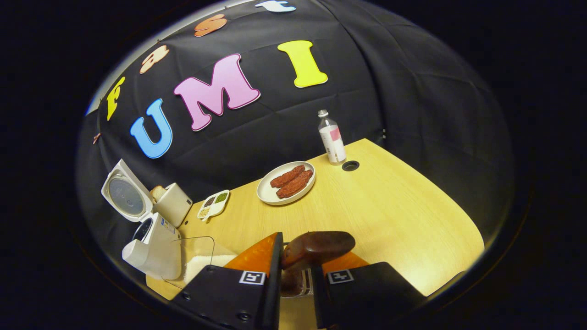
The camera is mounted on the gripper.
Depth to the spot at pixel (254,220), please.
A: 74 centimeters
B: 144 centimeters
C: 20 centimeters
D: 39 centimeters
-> D
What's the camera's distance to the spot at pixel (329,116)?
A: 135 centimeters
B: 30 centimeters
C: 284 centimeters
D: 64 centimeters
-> D
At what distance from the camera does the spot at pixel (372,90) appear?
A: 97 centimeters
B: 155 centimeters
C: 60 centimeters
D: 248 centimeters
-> C
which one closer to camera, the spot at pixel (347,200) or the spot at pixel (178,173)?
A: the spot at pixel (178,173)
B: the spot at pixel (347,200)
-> B
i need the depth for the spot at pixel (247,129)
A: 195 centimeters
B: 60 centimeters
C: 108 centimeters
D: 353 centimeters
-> B
